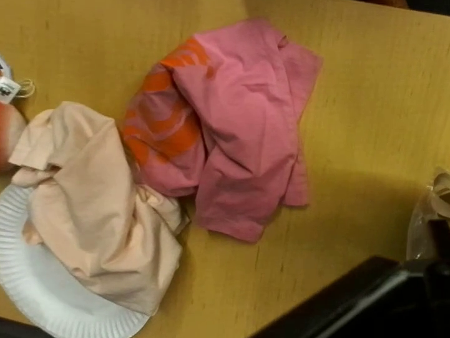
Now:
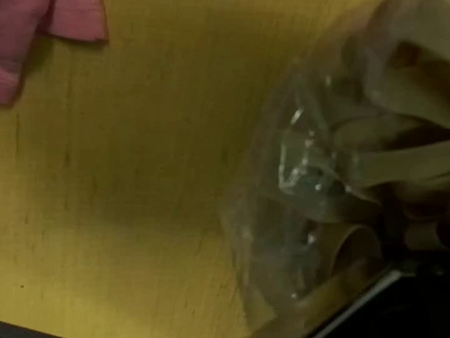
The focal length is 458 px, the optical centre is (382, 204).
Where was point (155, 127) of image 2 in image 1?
[331, 246]
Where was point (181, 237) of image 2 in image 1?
hidden
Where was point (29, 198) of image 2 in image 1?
[258, 294]
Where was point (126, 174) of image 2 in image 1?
[313, 275]
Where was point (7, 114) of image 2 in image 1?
[253, 247]
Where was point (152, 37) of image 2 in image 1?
[332, 200]
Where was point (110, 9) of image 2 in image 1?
[312, 189]
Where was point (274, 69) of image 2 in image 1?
[396, 209]
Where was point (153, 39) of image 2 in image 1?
[333, 201]
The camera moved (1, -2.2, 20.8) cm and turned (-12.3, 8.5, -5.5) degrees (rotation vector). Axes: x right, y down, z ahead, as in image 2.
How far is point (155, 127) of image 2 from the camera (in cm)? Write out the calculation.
Same point in image 1: (331, 246)
Lens distortion: small
Corrected for the turn = (331, 246) rotated by (12.3, -8.5, 5.5) degrees = (261, 138)
Disparity in x = 261 - 155 = 106 px
Pixels from centre = 261 - 382 = -121 px
Depth = (focal length * move right - pixels from centre * move ahead) / disparity = (458 * 1 - (-121) * 20.8) / 106 = (458 - (-2516.8)) / 106 = 2974.8 / 106 = 28.1 cm
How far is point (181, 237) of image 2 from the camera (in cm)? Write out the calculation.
Same point in image 1: hidden, so can't triangulate
Depth: about 31.6 cm
